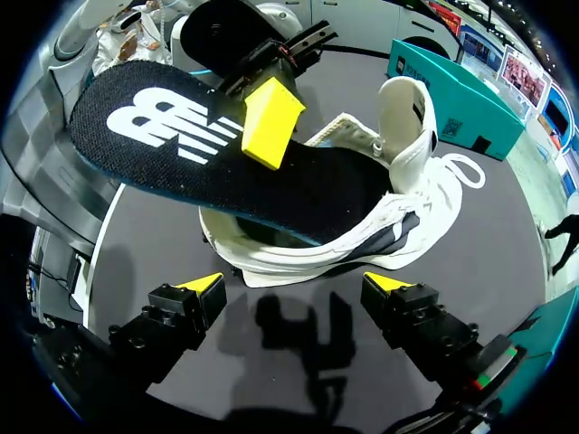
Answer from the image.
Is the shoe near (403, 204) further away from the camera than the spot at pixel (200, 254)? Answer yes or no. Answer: no
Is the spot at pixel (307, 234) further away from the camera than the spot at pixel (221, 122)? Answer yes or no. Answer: yes
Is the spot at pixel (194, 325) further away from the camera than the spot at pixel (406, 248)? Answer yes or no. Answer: no
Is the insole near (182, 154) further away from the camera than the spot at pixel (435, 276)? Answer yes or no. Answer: no
